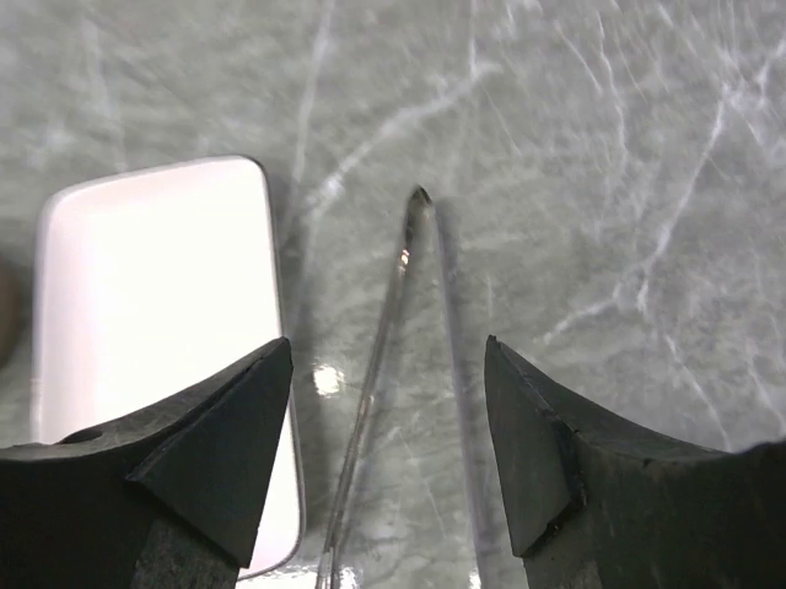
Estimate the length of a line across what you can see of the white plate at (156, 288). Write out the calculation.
Actual size ≈ 15.5 cm
Opposite edges: (35, 311), (276, 283)
Size in pixels = √((276 − 35)² + (311 − 283)²) = 243 px
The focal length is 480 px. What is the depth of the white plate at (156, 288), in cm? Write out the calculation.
Depth = focal length × actual size / size in pixels = 480 × 15.5 / 243 = 30.6 cm
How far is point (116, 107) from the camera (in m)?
0.369
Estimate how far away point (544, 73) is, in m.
0.348
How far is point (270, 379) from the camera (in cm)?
12.9
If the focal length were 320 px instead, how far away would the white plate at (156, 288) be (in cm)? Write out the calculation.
Depth = focal length × actual size / size in pixels = 320 × 15.5 / 243 = 20.4 cm
